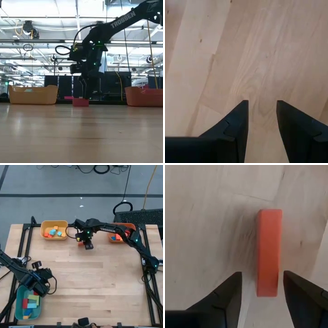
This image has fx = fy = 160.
Shift the hand to face the red bar-shaped block located at x=269, y=247: how much over and up or down? Answer in cm. Round it. Say it as you would aloud. one centimetre to the right; two centimetres up
